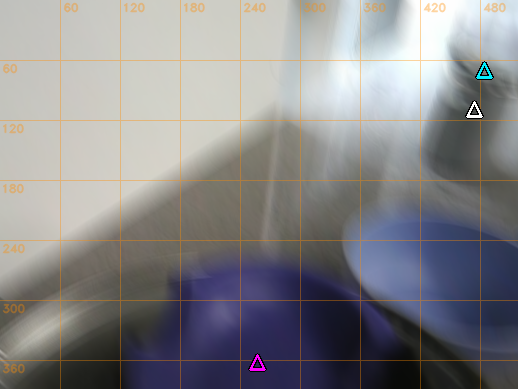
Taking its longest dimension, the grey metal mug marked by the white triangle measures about 0.144 m.
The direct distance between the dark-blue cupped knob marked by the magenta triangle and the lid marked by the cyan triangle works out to 0.580 m.
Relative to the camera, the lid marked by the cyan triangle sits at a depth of 0.593 m.
